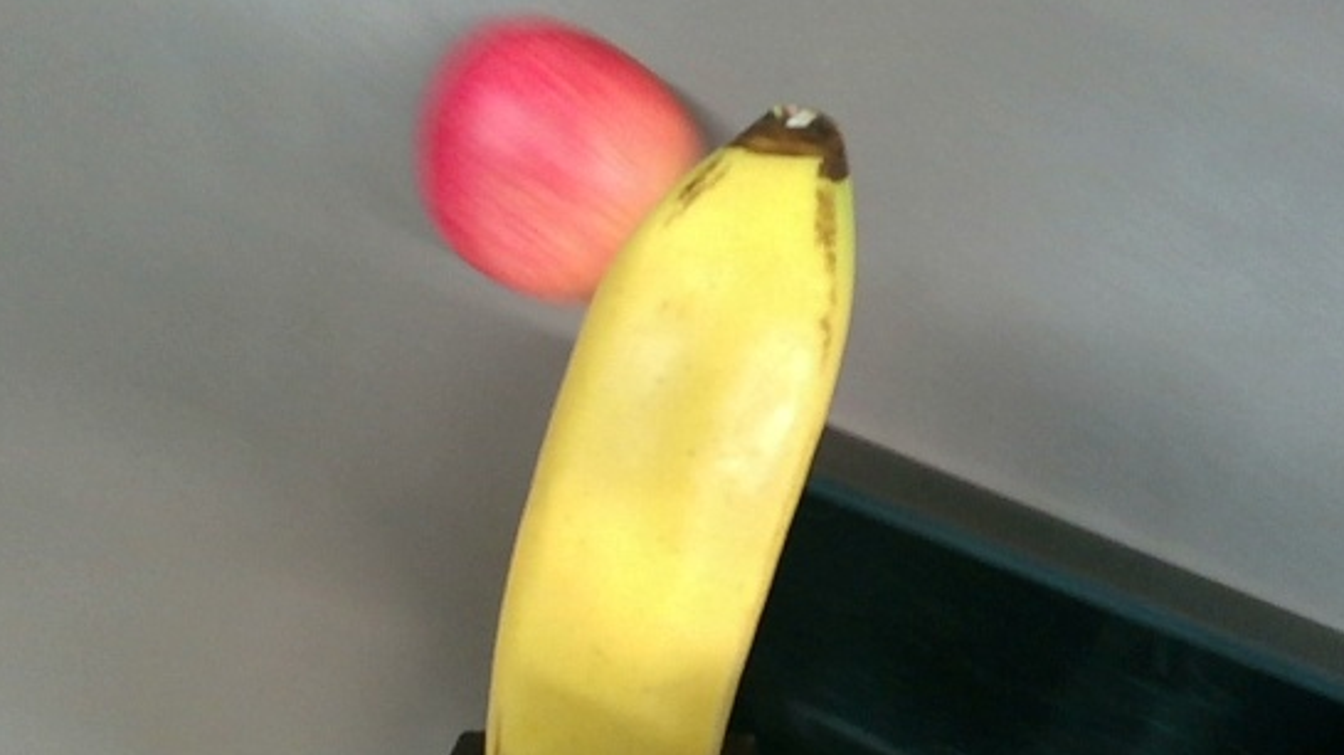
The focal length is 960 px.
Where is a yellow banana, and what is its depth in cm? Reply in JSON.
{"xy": [708, 351], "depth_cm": 11.4}
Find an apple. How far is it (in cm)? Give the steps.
Position in the image: (553, 139)
Edge pixels: (457, 250), (618, 47)
Apparent size = sqrt((618 - 457)^2 + (250 - 47)^2) = 259 px
Real size: about 7.0 cm
Depth = focal length * real size / apparent size = 960 * 7.0 / 259 = 25.9 cm
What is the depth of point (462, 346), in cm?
33.5
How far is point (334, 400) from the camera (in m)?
0.34
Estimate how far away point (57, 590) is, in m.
0.38
